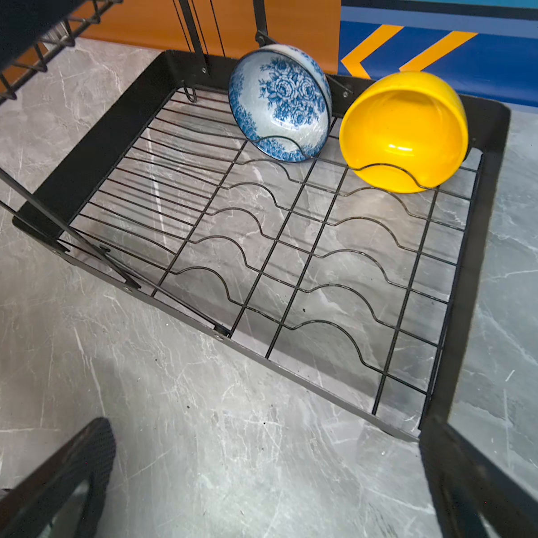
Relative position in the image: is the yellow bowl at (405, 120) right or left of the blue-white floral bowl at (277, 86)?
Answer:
right
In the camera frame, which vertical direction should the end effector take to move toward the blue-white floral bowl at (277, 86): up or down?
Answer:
up
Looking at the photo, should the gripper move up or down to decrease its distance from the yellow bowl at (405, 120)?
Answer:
up
